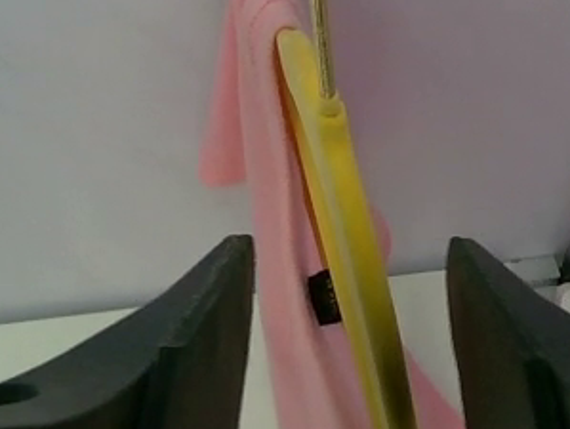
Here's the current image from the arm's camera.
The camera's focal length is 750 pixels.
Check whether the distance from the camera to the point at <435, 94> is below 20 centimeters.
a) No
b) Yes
a
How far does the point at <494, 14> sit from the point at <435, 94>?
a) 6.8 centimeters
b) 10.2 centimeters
a
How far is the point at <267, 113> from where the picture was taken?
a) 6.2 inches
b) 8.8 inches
b
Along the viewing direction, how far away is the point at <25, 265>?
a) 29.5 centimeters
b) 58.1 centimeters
b
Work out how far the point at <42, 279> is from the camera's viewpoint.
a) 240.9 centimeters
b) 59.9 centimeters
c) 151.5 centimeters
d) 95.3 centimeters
b
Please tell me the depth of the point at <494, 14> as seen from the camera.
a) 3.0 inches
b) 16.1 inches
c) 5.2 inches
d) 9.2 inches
b
